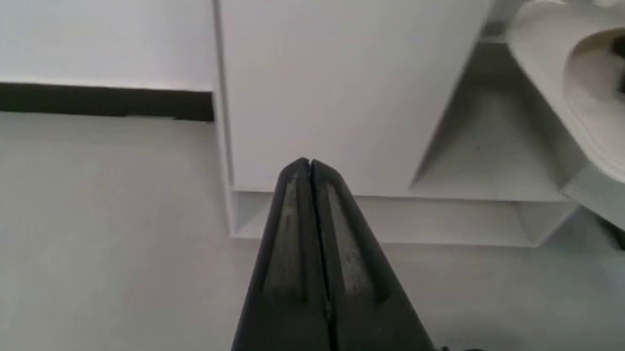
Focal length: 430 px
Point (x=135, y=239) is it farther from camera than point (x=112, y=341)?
yep

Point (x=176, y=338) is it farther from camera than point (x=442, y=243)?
nope

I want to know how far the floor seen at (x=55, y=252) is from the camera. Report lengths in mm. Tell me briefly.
552 mm or so.

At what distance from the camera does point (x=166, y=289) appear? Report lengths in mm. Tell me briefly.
About 545 mm from the camera.

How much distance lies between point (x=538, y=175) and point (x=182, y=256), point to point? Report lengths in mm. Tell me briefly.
They're about 487 mm apart.

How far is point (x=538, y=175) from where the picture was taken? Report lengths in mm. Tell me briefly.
It's about 581 mm away.

